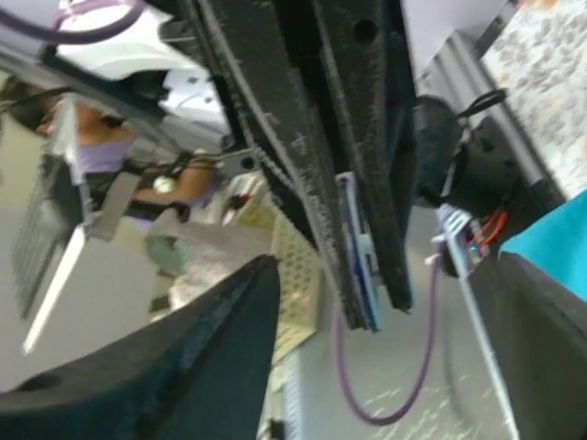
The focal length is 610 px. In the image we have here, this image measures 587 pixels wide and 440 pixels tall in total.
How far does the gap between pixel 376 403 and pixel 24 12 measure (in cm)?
61.8

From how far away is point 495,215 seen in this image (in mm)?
560

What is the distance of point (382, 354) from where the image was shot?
2.246 feet

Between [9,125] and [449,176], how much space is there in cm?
62.9

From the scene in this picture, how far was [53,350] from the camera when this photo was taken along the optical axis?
2305 mm

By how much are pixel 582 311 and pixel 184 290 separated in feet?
2.87

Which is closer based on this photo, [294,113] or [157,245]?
[294,113]

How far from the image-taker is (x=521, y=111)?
0.60 metres

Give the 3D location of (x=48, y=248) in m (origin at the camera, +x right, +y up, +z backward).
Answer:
(-0.303, -0.034, -0.829)

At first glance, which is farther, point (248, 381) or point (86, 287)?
point (86, 287)

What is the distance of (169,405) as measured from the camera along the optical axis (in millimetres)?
79

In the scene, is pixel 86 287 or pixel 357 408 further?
pixel 86 287

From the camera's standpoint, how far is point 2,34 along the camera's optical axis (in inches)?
30.97

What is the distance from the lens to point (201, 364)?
0.300 ft

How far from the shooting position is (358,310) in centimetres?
16.9

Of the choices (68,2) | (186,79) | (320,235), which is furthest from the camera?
(186,79)

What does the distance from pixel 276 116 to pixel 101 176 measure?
77.7cm

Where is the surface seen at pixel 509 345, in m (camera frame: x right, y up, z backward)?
(0.046, -0.027, -0.126)

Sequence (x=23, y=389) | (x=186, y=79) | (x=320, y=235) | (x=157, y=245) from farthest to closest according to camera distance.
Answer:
(x=157, y=245)
(x=186, y=79)
(x=320, y=235)
(x=23, y=389)

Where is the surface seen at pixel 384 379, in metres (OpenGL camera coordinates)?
(0.099, -0.172, -0.663)

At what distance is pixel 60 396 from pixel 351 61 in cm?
13.2

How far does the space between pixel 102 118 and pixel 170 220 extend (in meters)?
0.26

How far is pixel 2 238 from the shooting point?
2.48 m
